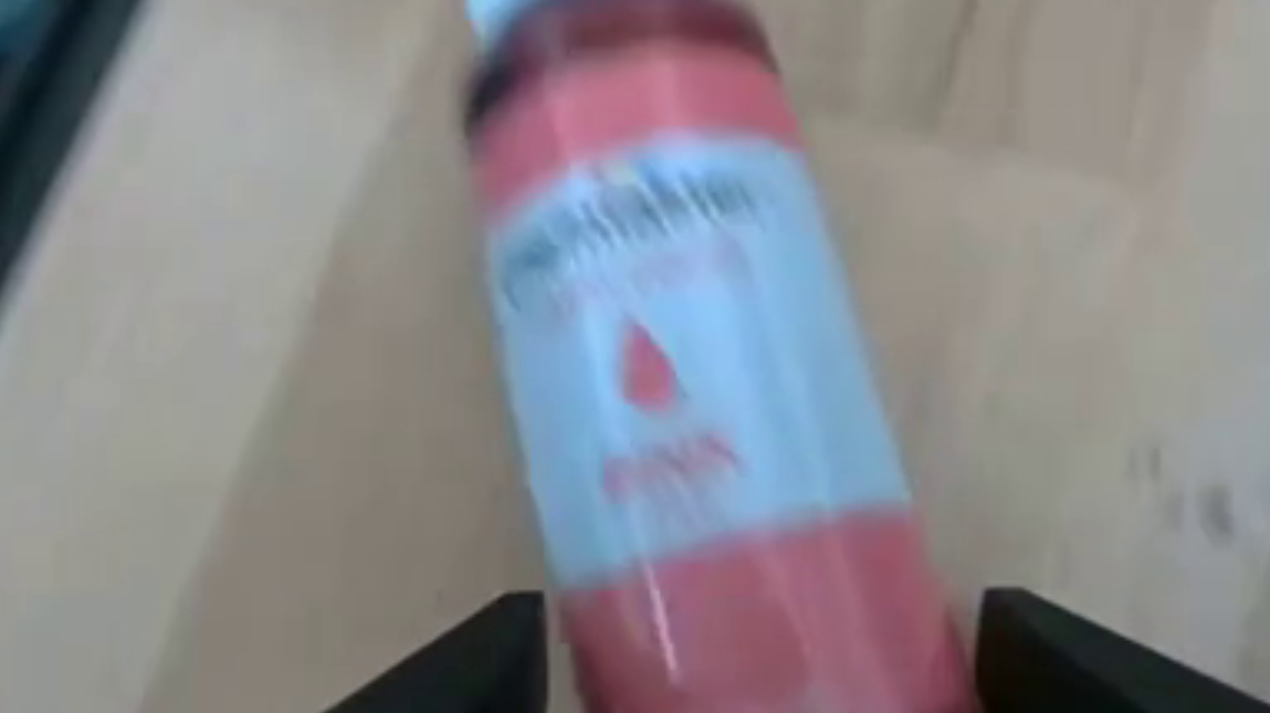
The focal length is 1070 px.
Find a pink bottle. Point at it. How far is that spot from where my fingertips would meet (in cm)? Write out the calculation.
Where the fingertips would meet: pixel (761, 631), depth ~ 10.9 cm
Pink bottle: pixel (678, 446), depth ~ 8.8 cm
Ahead = object depth - fingertip depth = 8.8 - 10.9 = -2.1 cm
Right of the fingertips ~ -0.9 cm
Down from the fingertips ~ -1.9 cm
Straight-line distance = sqrt(ahead**2 + right**2 + down**2) = sqrt((-2.1)**2 + (-0.9)**2 + (-1.9)**2) = 3.0 cm
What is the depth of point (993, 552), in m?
0.11
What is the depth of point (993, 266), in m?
0.12
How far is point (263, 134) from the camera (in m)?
0.14
